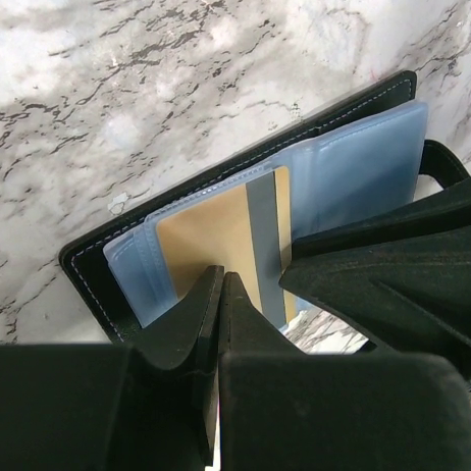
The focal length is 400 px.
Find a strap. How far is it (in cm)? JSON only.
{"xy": [439, 164], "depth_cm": 19.9}
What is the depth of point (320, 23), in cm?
13.4
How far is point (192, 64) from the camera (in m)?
0.12
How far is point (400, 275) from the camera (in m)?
0.15
